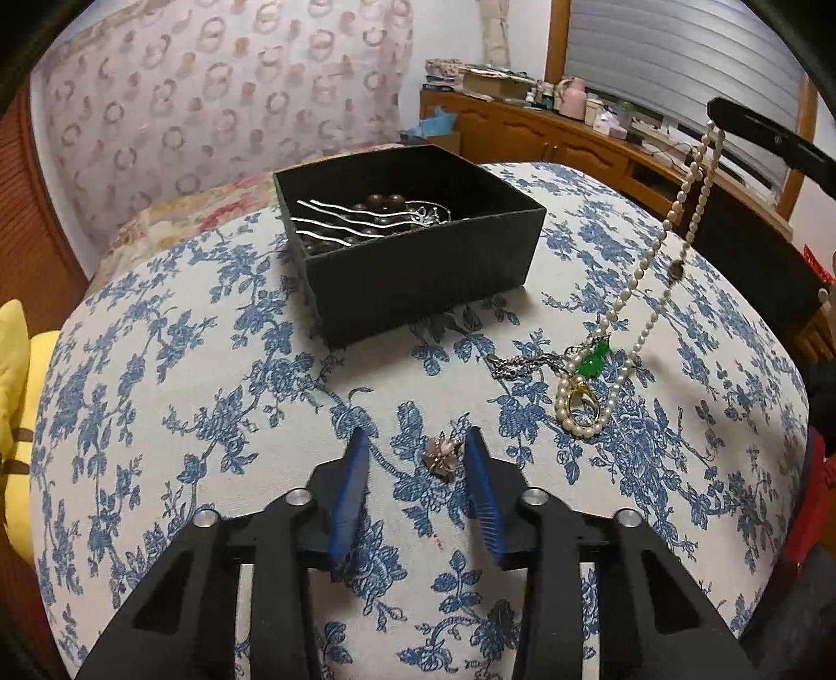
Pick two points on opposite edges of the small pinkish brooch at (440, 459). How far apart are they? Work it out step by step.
Physical size ≈ 1.6 cm
Edge pixels: (436, 476), (446, 438)
Apparent size = √((446 - 436)² + (476 - 438)²) = 39 px
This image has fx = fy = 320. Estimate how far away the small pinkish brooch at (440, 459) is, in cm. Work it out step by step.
Depth = focal length · physical size / apparent size = 320 · 1.6 / 39 = 13.1 cm
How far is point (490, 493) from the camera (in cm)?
8.3
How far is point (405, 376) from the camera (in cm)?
15.2
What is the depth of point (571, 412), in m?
0.141
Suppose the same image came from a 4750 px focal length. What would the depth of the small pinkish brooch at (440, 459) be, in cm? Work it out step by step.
Depth = focal length · physical size / apparent size = 4750 · 1.6 / 39 = 194.9 cm
